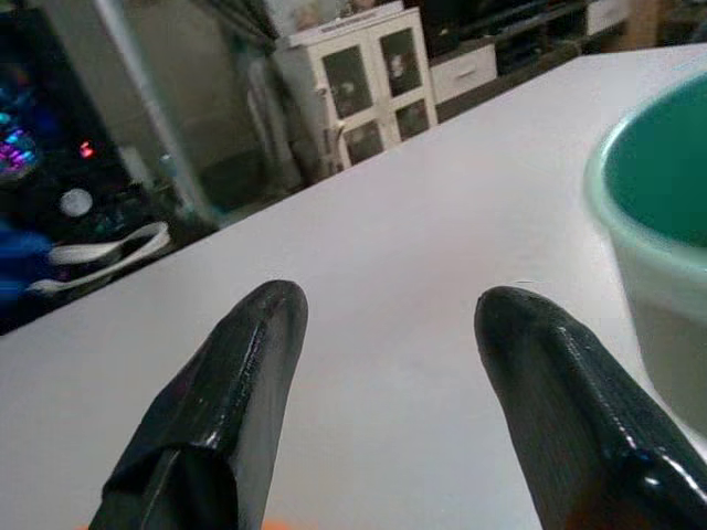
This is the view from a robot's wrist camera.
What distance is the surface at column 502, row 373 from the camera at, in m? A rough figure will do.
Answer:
0.09 m
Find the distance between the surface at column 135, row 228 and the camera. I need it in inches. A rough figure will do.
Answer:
31 in
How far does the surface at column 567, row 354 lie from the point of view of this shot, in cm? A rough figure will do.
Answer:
7 cm
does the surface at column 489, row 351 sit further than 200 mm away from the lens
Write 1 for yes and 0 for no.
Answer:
0
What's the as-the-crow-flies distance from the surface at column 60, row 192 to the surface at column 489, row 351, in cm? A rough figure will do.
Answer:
95 cm
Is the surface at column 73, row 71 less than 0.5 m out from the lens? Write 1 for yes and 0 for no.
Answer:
0
